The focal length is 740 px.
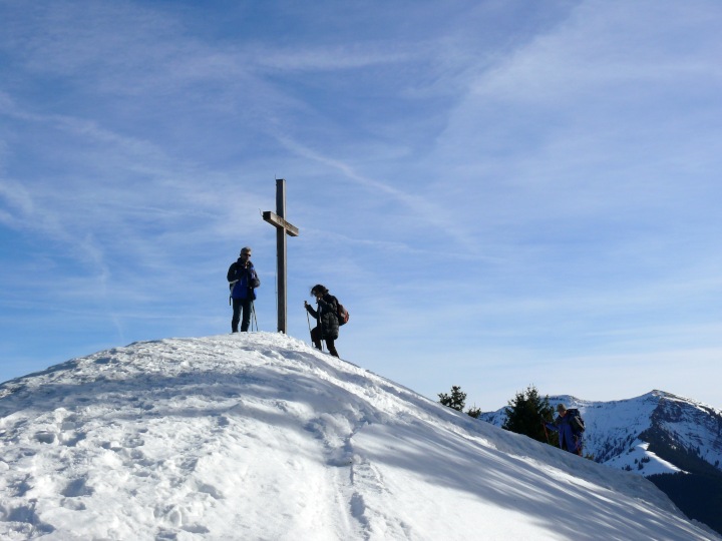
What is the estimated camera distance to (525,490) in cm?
983

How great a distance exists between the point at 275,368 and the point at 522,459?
490 centimetres

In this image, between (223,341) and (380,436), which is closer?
(380,436)

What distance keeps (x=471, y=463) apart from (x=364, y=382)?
3.00m

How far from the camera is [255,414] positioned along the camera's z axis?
28.4 ft

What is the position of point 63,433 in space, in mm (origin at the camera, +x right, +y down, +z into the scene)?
(-2952, 1618, 7352)

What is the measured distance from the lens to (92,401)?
854 centimetres

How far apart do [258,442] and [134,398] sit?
72.8 inches

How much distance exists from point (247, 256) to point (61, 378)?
234 inches

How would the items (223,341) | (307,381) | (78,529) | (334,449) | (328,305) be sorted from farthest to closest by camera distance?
(328,305)
(223,341)
(307,381)
(334,449)
(78,529)

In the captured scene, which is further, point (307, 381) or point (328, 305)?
point (328, 305)

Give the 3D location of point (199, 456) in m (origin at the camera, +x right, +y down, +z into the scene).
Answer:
(-1.55, 1.78, 7.07)

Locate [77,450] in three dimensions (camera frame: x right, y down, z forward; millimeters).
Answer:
(-2651, 1684, 6930)

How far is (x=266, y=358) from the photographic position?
1163 centimetres

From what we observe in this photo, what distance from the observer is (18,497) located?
234 inches

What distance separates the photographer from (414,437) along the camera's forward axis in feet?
32.8

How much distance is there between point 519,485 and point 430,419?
2.69 meters

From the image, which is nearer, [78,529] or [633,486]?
[78,529]

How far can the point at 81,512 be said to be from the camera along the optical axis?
227 inches

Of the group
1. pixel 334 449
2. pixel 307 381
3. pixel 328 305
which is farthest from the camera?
pixel 328 305

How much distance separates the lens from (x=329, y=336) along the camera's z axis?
15.5m

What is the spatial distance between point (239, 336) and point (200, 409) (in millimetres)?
4718

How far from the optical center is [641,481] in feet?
50.4
